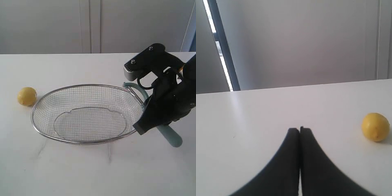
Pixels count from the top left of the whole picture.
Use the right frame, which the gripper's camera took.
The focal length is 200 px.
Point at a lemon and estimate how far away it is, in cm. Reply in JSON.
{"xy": [375, 127], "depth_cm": 39.9}
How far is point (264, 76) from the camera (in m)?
1.04
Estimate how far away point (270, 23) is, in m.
0.93
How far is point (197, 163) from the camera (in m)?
0.43
